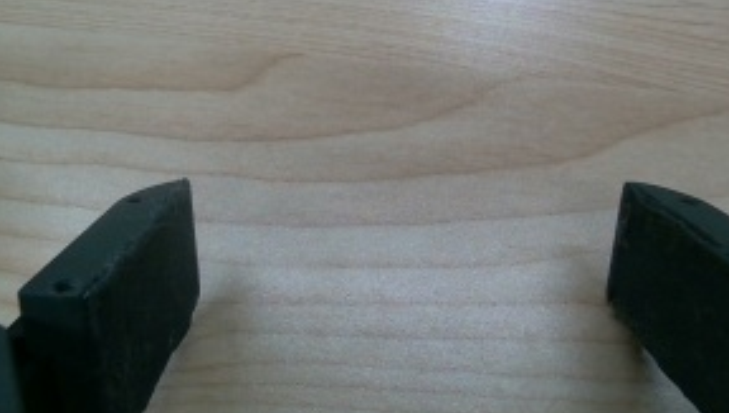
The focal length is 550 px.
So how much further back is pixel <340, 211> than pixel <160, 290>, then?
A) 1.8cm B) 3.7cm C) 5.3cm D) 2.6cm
B)
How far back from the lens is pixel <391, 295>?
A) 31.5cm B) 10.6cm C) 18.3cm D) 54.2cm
B)
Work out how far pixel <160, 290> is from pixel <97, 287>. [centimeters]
1.6cm.
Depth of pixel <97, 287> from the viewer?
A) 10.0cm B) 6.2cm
B)
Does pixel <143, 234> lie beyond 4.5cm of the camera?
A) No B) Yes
B)
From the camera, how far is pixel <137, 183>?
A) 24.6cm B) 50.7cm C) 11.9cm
C)
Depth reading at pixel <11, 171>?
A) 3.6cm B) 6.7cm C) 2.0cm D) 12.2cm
D)
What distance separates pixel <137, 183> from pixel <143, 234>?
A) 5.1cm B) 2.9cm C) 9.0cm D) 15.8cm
A)
